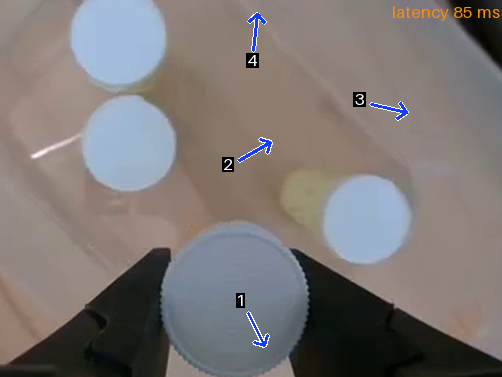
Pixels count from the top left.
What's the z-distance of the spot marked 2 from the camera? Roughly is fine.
21 centimeters
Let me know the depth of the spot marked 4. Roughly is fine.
20 centimeters
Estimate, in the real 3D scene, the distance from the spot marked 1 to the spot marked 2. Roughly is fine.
13 centimeters
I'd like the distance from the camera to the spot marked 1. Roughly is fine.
8 centimeters
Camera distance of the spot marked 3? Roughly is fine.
21 centimeters
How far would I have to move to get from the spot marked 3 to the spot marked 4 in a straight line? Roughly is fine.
8 centimeters
